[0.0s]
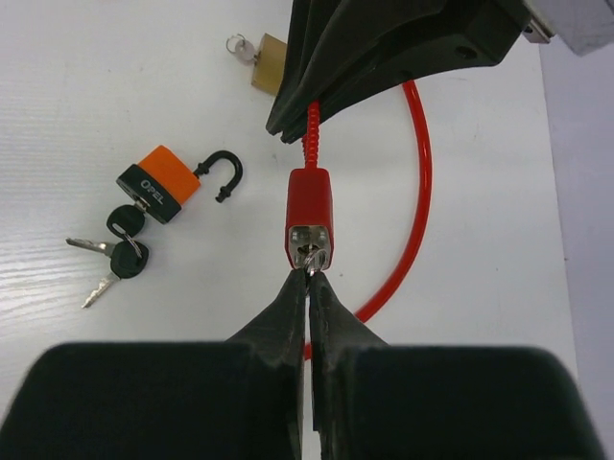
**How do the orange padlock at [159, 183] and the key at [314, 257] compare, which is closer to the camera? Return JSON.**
{"value": "key"}

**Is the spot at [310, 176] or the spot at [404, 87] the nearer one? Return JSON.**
{"value": "spot at [310, 176]"}

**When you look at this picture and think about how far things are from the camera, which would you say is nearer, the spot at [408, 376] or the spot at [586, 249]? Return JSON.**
{"value": "spot at [408, 376]"}

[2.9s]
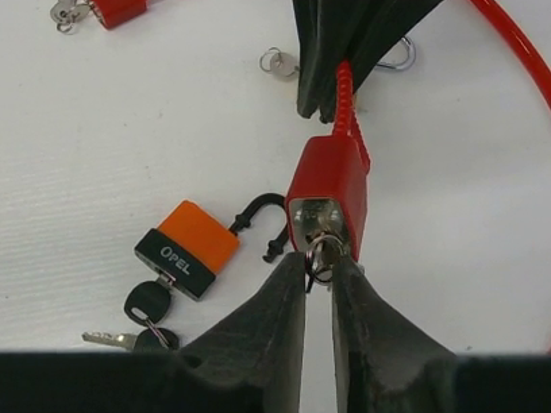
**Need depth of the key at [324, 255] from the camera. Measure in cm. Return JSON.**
{"value_cm": 14.8}

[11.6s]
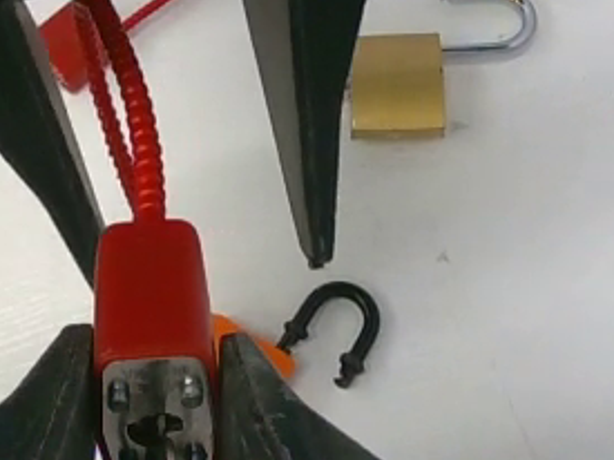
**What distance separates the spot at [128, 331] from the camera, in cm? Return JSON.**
{"value_cm": 12.4}

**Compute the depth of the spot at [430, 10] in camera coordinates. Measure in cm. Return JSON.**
{"value_cm": 41.7}

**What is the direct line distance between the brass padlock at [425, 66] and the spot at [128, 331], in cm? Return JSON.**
{"value_cm": 28.8}

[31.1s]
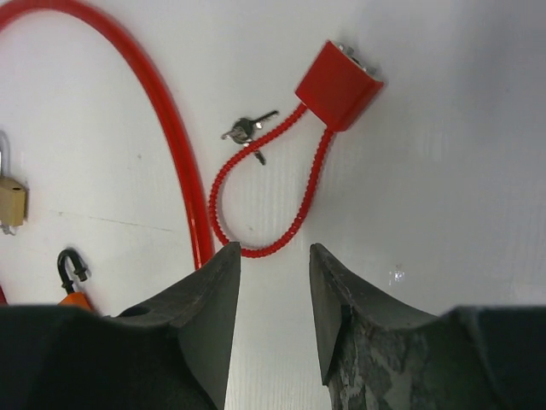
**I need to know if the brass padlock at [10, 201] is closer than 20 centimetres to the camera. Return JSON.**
{"value": false}

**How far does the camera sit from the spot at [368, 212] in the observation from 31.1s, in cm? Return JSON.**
{"value_cm": 18.2}

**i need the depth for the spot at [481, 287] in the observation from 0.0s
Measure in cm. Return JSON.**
{"value_cm": 46.7}

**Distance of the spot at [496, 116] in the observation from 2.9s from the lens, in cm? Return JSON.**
{"value_cm": 37.6}

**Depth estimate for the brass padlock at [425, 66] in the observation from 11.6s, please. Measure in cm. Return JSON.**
{"value_cm": 38.8}

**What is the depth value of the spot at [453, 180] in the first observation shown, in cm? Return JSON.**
{"value_cm": 45.5}

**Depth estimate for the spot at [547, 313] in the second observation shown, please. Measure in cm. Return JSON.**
{"value_cm": 33.6}

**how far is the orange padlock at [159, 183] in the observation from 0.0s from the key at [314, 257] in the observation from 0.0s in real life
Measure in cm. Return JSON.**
{"value_cm": 17.0}

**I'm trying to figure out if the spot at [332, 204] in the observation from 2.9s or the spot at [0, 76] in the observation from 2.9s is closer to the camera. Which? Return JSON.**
{"value": "spot at [332, 204] in the observation from 2.9s"}

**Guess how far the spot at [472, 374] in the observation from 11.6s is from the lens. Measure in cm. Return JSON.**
{"value_cm": 35.6}

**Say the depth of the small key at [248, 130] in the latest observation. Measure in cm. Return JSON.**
{"value_cm": 20.6}

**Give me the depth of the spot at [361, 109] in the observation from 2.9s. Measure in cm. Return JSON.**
{"value_cm": 36.3}

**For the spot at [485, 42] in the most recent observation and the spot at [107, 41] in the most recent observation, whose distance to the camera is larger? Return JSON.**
{"value": "spot at [107, 41] in the most recent observation"}

